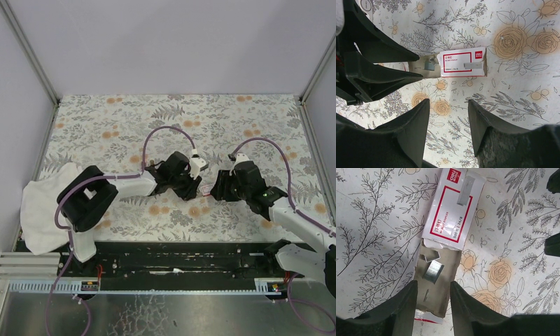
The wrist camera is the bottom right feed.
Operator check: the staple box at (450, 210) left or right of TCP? Right, judging by the image.
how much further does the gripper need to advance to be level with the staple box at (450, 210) About 46 millimetres, forward only.
